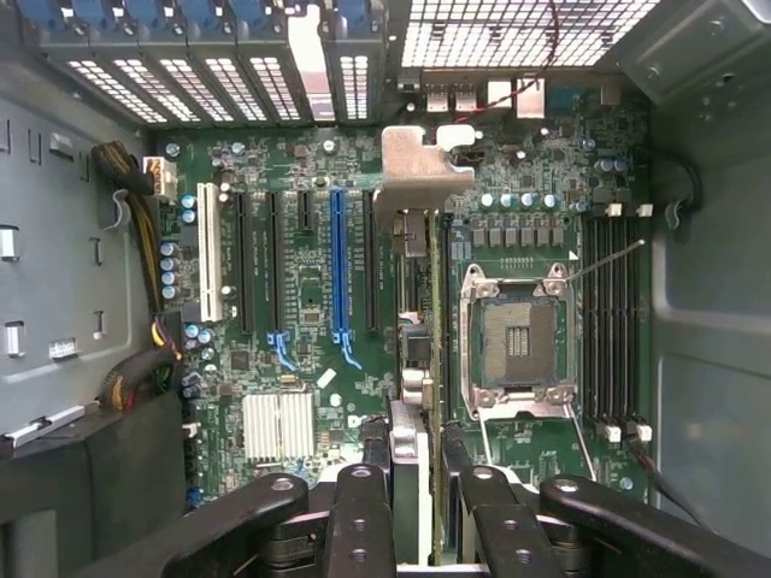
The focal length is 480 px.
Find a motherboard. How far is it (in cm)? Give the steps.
Location: (309, 318)
Endpoints: (164, 297), (649, 292)
Span in pixels = sqrt((649 - 164)**2 + (297 - 292)**2) = 485 px
Physical span ~ 31.6 cm
Distance = focal length * physical span / span in pixels = 480 * 31.6 / 485 = 31.3 cm
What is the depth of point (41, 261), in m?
0.204
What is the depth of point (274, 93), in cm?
25.1
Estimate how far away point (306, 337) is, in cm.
30.8
